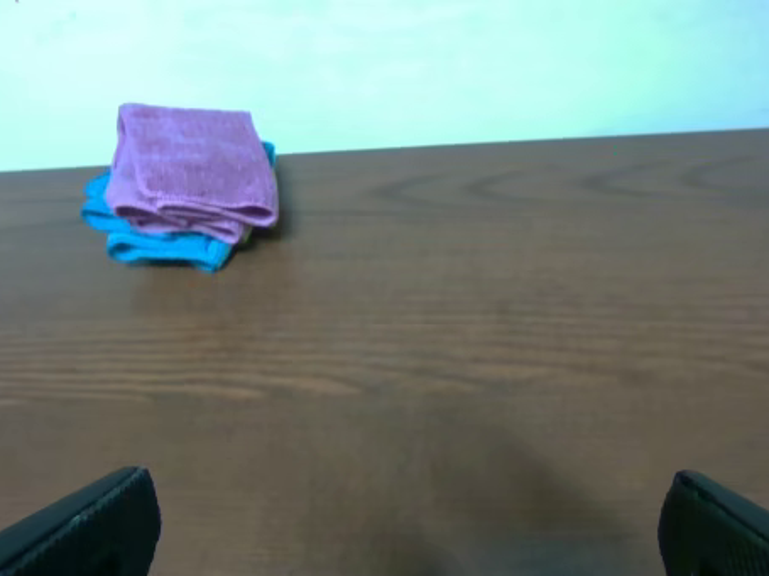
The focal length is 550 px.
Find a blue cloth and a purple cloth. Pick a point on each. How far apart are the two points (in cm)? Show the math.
Blue cloth: at (136, 247), depth ≈ 44.0 cm
Purple cloth: at (191, 184), depth ≈ 40.8 cm
Gap across the image ≈ 7.2 cm
Depth gap = 44.0 - 40.8 = 3.2 cm
Total distance = √(gap across the image² + depth gap²) = √(7.2² + 3.2²) = 7.9 cm
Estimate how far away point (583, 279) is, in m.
0.41
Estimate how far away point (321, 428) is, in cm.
32.3
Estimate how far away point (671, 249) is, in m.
0.44
